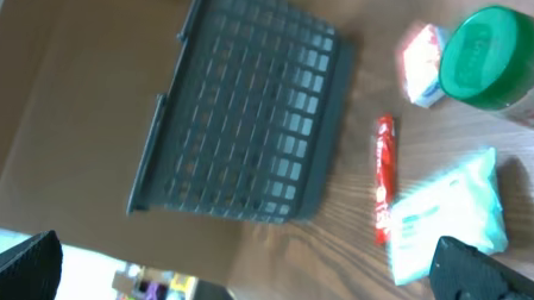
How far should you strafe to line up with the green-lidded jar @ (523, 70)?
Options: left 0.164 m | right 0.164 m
right 0.164 m
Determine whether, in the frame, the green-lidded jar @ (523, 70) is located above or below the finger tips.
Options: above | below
above
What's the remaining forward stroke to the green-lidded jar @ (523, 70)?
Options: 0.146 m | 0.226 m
0.146 m
